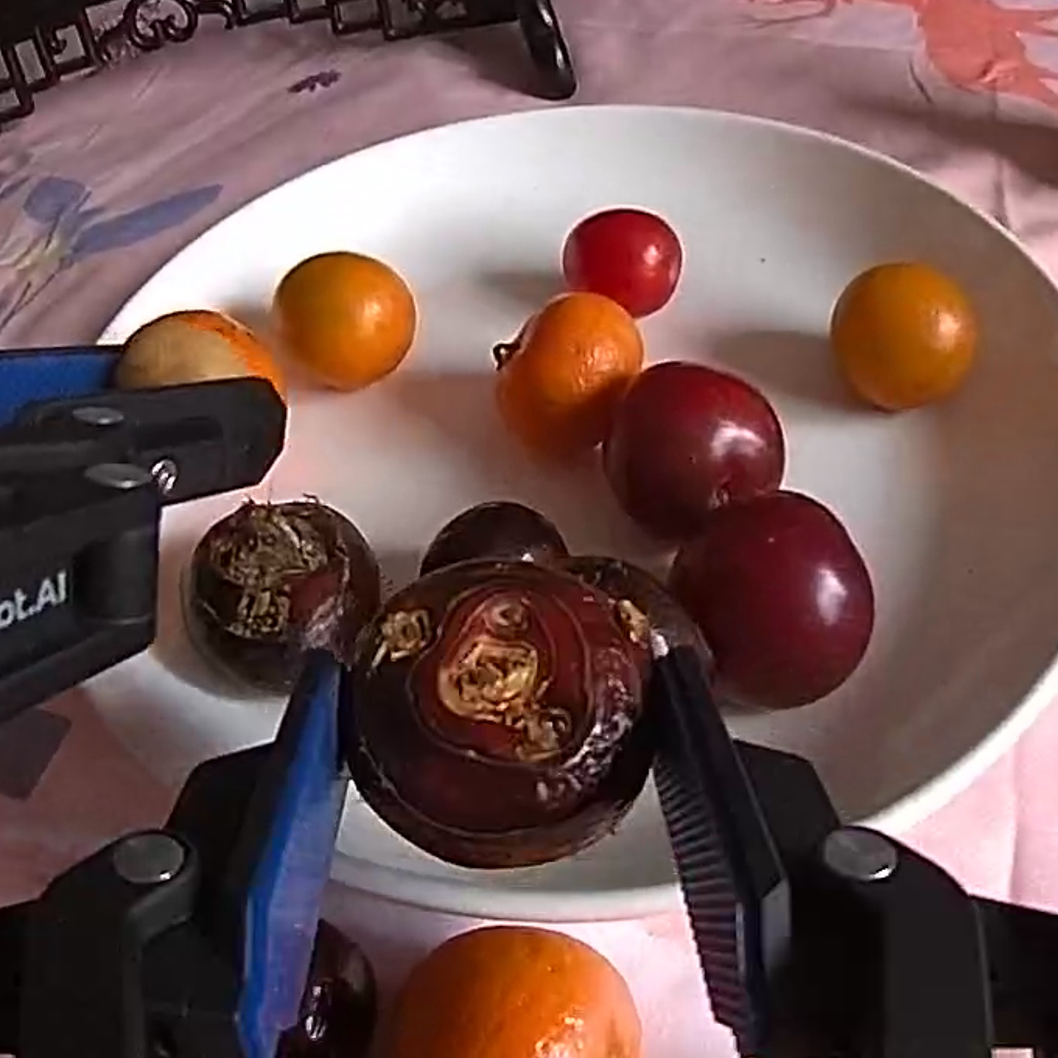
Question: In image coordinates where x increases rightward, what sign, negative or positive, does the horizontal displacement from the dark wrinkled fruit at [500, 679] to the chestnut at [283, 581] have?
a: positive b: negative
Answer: b

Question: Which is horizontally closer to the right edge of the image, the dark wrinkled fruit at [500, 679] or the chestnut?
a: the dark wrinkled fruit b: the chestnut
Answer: a

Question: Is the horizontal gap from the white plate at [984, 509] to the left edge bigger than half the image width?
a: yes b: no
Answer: a

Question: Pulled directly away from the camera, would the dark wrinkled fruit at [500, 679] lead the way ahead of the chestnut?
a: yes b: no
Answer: b

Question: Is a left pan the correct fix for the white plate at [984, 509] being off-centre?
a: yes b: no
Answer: b

